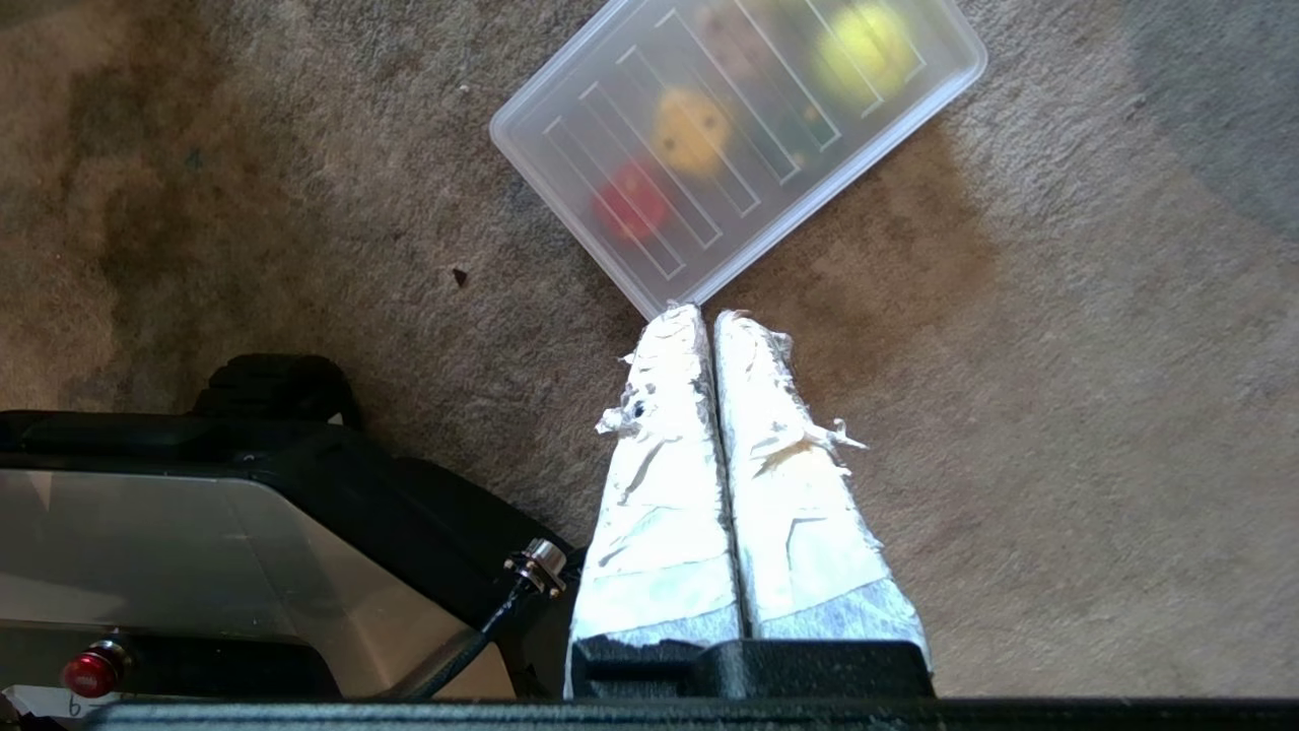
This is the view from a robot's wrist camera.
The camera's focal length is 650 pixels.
**Question:** What's the camera depth reading for the box? I need it in millimetres.
**Answer:** 431

**Question:** is the yellow die located at (690, 131) thinner than 30 millimetres across
**Answer:** No

**Question:** Give an estimate of the distance between the red die located at (630, 201) and the tennis ball. I need it in millimetres.
**Answer:** 181

